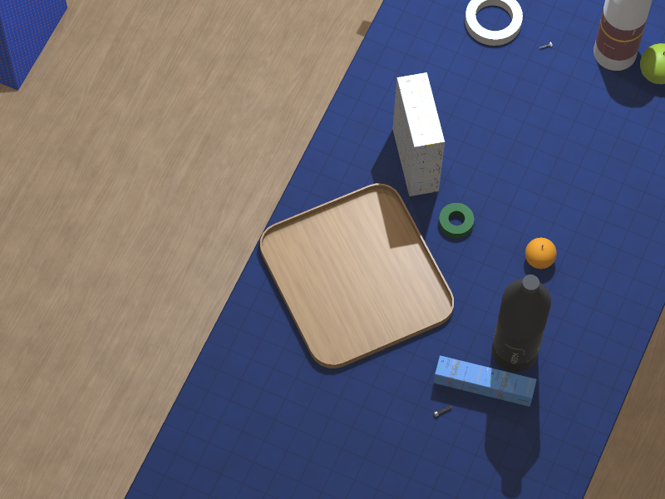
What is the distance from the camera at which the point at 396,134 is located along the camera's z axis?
4136 mm

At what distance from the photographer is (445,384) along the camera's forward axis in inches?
155.18

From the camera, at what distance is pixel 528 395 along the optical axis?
12.773ft

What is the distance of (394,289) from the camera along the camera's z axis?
402.8cm

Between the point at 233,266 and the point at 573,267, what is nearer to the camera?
the point at 573,267

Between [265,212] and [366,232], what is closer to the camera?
[366,232]

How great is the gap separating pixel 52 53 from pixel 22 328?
72.9cm

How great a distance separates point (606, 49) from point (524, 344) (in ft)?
2.296

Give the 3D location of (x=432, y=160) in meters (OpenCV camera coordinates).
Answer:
(0.191, -0.169, 4.000)

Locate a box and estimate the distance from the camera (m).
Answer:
(485, 381), 3.904 m

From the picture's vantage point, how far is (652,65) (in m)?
4.179

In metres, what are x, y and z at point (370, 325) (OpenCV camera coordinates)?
(0.072, 0.145, 3.995)

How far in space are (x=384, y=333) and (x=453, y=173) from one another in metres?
0.372

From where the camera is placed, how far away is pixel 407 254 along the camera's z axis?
4060mm

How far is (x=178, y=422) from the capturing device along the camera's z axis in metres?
3.909

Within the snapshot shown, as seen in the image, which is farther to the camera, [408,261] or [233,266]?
[233,266]

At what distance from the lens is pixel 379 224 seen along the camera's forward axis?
160.92 inches

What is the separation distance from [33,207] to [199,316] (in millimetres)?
482
